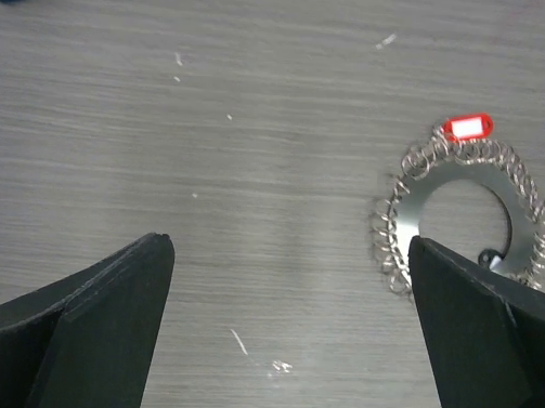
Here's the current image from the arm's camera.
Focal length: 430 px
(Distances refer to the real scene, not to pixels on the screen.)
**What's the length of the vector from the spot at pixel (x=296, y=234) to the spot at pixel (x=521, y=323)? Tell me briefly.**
Straight line: 28.4 cm.

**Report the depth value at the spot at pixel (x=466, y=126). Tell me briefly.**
Close to 37.2 cm.

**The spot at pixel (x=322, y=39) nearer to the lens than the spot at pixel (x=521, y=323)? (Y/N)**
N

